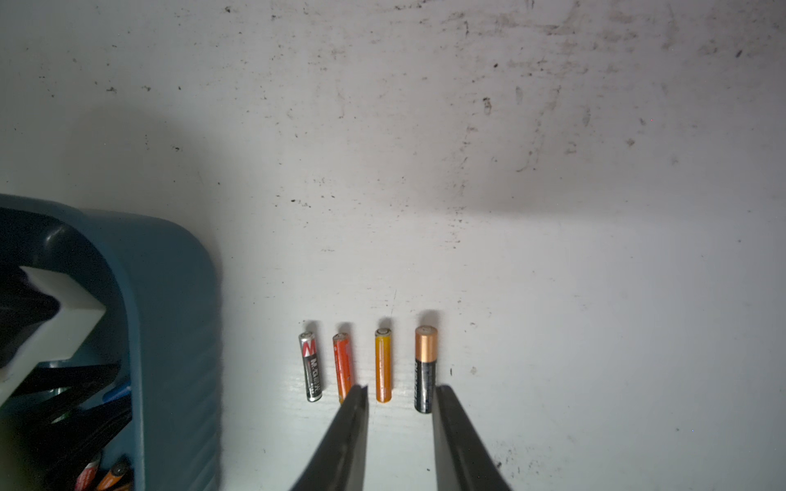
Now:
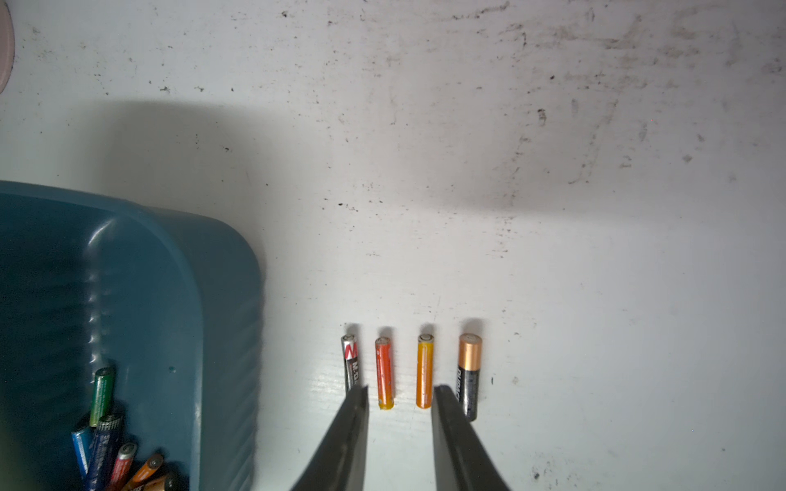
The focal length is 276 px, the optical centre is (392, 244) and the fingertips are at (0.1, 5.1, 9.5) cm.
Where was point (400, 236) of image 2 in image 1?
[353, 230]
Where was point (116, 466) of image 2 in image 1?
[81, 475]
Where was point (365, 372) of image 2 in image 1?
[326, 369]
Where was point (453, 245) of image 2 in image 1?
[407, 237]
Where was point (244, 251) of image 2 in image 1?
[197, 251]
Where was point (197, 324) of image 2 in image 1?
[133, 326]
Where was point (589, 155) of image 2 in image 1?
[535, 142]
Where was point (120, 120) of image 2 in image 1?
[67, 123]
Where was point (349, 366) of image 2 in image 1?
[308, 363]
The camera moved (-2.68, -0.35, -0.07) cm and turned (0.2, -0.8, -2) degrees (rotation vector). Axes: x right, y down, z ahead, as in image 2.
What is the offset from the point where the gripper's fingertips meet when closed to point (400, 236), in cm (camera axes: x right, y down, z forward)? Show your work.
Match in image 1: (353, 230)
Lens distortion: small
With the camera's turn undone = (353, 230) rotated by (-0.2, 0.8, 2) degrees = (357, 230)
Parallax in x = 357 - 400 = -43 px
Pixels from centre = 357 - 392 = -35 px
Depth = (focal length * move right - pixels from centre * move ahead) / parallax = (276 * (-2.68) - (-35) * (-0.07)) / (-43) = (-739.68 - 2.45) / (-43) = -742.13 / (-43) = 17.3 cm
Right of the camera = (x - centre x) * depth / focal length = (400 - 392) * 17.3 / 276 = 0.5 cm
Down from the camera = (y - centre y) * depth / focal length = (236 - 244) * 17.3 / 276 = -0.5 cm
Offset = (right, down, depth) - fingertips = (0.5, -0.5, 17.3) - (0.1, 5.1, 9.5) = (0.4, -5.6, 7.8) cm
Is that point where the fingertips would close? no
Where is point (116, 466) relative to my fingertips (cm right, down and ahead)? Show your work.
Match in image 1: (81, 475)
Lens distortion: small
With the camera's turn undone = (81, 475) rotated by (-0.2, 0.8, 2) degrees = (81, 462)
Parallax in x = 81 - 116 = -35 px
Pixels from centre = 81 - 392 = -311 px
Depth = (focal length * move right - pixels from centre * move ahead) / parallax = (276 * (-2.68) - (-311) * (-0.07)) / (-35) = (-739.68 - 21.77) / (-35) = -761.45 / (-35) = 21.8 cm
Right of the camera ≈ -21.9 cm
Down from the camera ≈ 16.4 cm
Offset = (right, down, depth) - fingertips = (-21.9, 16.4, 21.8) - (0.1, 5.1, 9.5) = (-22.0, 11.3, 12.3) cm
Is that point where the fingertips would close? no
